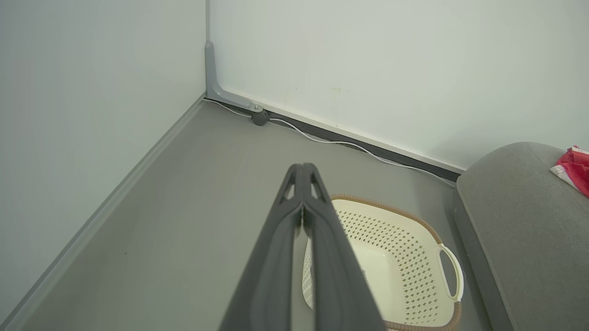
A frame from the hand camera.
Pick the farther one: point (389, 175) or point (173, 191). -> Point (389, 175).
How far back from point (83, 136) is point (347, 86) along the optical axis? Use mm. Roughly is fine. -> 344 mm.
What's the depth of point (346, 206) in this frame? Use mm. Roughly is fine. -> 468 mm.
Does the gap between the lens and point (168, 232) exceed 900 mm? Return a boolean. -> False
If I'm looking through this camera, how far away is point (517, 27)? Use mm. Roughly is fine. -> 485 mm.
